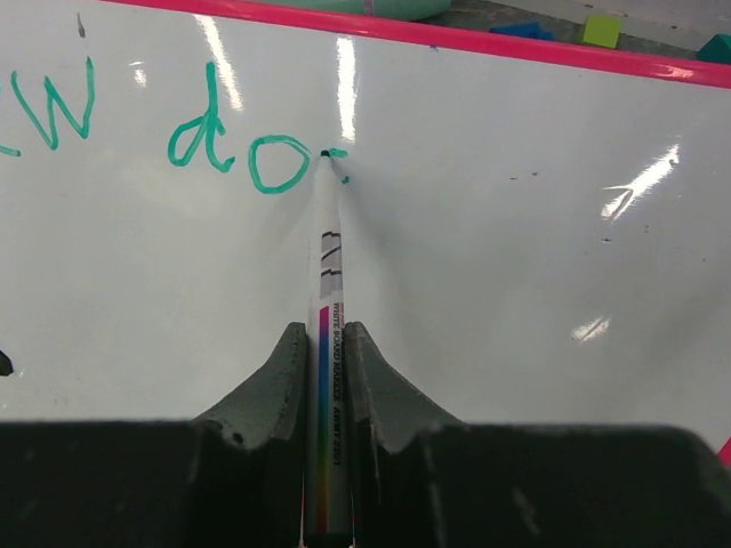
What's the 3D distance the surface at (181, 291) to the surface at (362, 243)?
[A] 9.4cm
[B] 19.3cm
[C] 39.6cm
[A] 9.4cm
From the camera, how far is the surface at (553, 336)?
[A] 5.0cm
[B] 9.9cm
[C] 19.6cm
[C] 19.6cm
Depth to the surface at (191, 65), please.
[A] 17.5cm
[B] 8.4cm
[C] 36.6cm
[A] 17.5cm
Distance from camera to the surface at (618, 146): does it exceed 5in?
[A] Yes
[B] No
[A] Yes
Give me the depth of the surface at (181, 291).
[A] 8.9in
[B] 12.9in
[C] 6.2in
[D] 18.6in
[A] 8.9in
